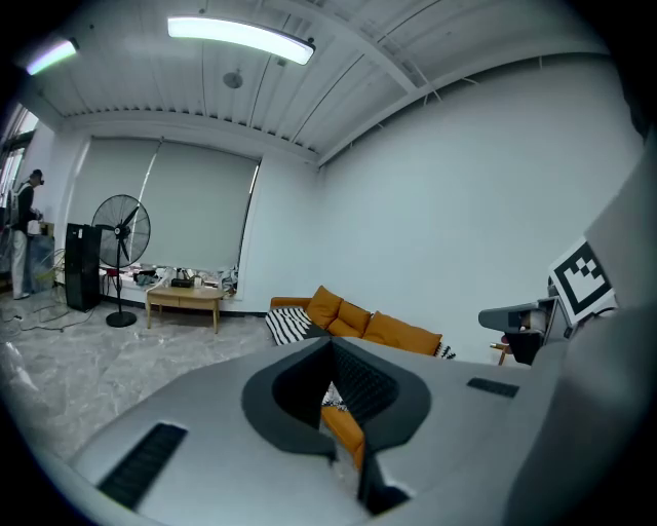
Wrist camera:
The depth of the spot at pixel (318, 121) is 170.5 cm.
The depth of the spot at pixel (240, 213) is 212.2 cm.
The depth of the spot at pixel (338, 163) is 219.7 cm.
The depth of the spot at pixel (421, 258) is 104.3 cm.
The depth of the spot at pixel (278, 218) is 231.6 cm.
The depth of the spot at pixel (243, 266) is 210.0 cm.
